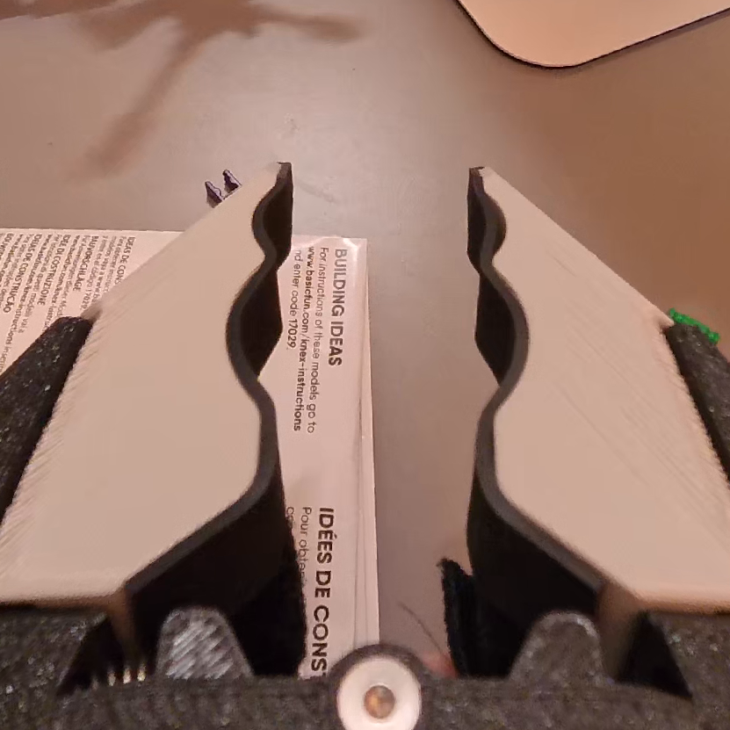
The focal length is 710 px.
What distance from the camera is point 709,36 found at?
0.283m

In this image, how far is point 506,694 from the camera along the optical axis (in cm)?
5.6

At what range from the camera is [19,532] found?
71mm

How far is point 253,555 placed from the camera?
0.077m

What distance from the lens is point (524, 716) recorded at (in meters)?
0.055

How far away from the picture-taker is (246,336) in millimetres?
97

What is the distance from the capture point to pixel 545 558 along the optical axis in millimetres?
73

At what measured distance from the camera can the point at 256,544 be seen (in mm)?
76

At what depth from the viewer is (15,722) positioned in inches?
2.33
